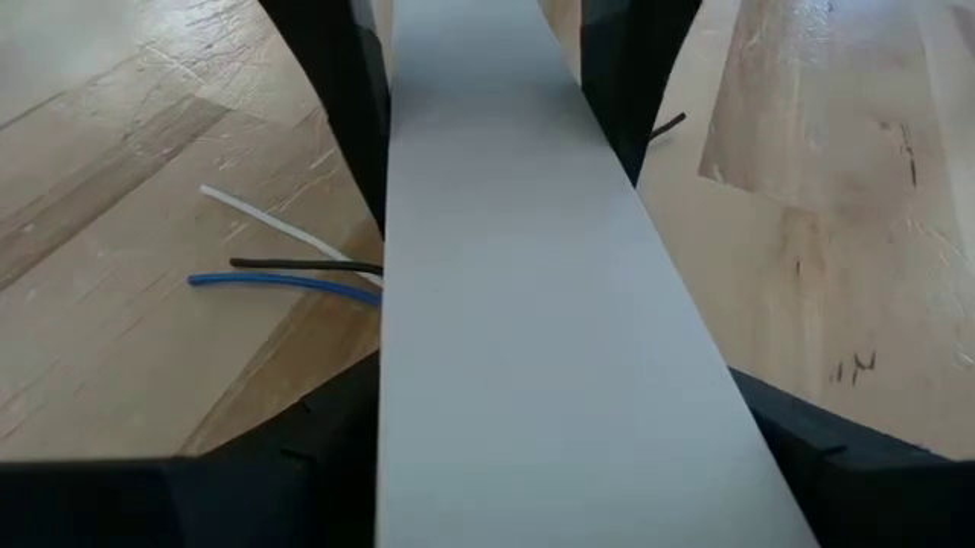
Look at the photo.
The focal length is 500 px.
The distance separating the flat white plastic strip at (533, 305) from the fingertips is 3.4 cm.
